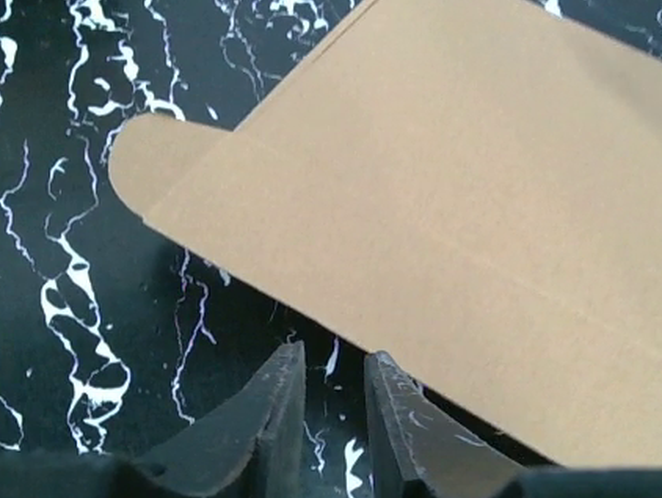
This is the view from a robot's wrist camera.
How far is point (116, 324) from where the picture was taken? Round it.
It's about 0.29 m away.

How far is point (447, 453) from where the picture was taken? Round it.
It's about 0.08 m away.

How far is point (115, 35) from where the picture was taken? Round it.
It's about 0.39 m away.

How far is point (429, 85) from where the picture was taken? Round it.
It's about 0.30 m away.

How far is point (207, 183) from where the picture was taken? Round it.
It's about 0.25 m away.

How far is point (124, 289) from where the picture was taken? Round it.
It's about 0.30 m away.

